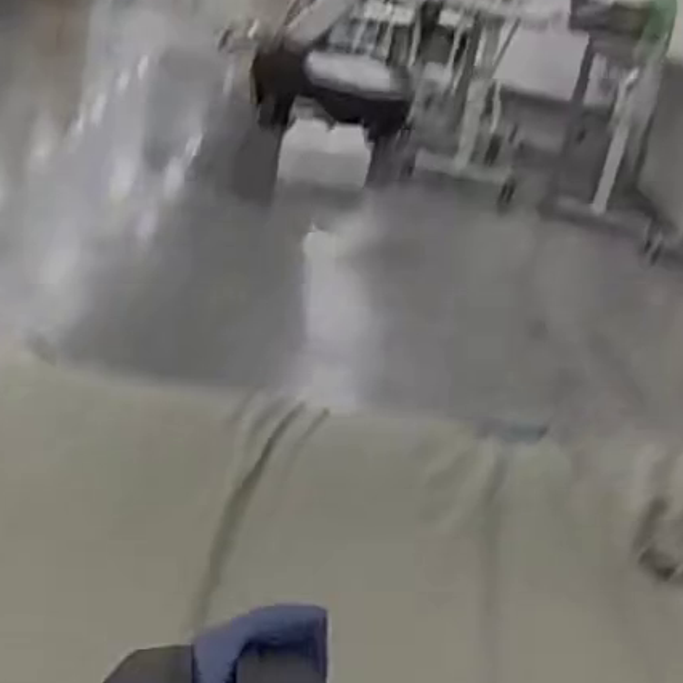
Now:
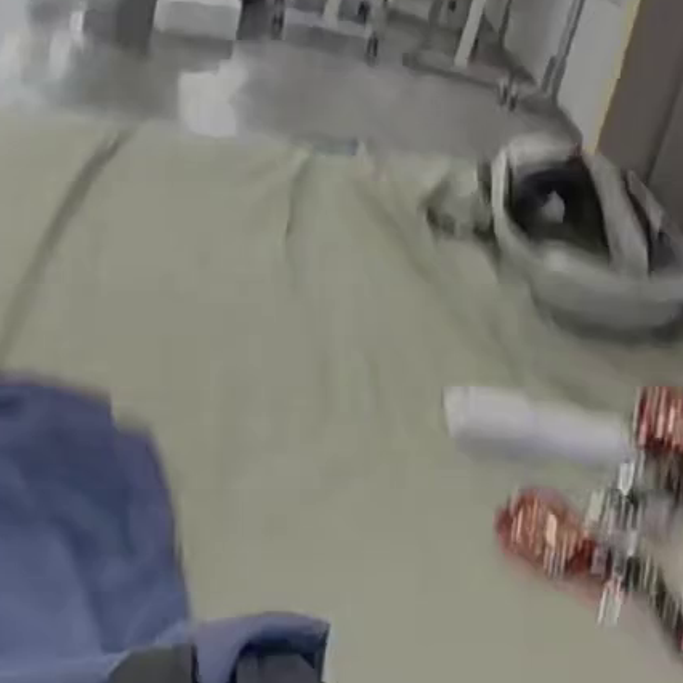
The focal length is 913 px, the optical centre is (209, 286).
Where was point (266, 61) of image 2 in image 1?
[396, 213]
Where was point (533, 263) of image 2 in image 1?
out of view
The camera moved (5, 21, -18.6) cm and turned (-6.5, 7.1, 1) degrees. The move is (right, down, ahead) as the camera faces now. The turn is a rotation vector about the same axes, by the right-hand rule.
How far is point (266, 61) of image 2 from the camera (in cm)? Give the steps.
Match in image 1: (396, 213)
Lens distortion: small
Without the rotation = (396, 213) rotated by (6.5, -7.1, -1) degrees = (280, 107)
Parallax in y = 107 - 61 = 46 px
Pixels from centre = 107 - 286 = -179 px
Depth = (focal length * move down - pixels from centre * move ahead) / parallax = (913 * 21 - (-179) * (-18.6)) / 46 = (19173 - 3329.4) / 46 = 15843.6 / 46 = 344.4 cm
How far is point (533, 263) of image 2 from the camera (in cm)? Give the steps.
Match in image 1: out of view, so can't triangulate
Estimated depth ≈ 80.8 cm
